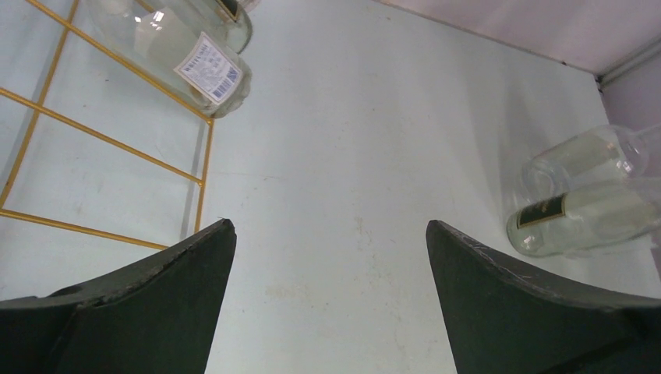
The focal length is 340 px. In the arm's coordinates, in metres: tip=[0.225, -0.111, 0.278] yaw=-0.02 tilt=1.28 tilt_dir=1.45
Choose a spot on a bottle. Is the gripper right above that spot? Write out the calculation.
Bottle: pixel (599, 214)
Where the gripper would land: (256, 286)
Gap right in the picture: about 0.395 m
Gap up in the picture: about 0.082 m
Picture right, in the arm's axes = (cos(yaw), sin(yaw)) = (cos(-0.02), sin(-0.02)) = (1.000, -0.020)
Picture up, in the arm's axes = (-sin(yaw), cos(yaw)) = (0.020, 1.000)
Move = gap right * picture right + gap up * picture up = 0.395 * (1.000, -0.020) + 0.082 * (0.020, 1.000) = (0.397, 0.074) m
Goal = tip + move = (0.225, -0.111) + (0.397, 0.074) = (0.622, -0.037) m
Length of the move = sqrt(0.397^2 + 0.074^2) = 0.404 m
Lined up (within 0.02 m)? 0.404 >= 0.02, so no
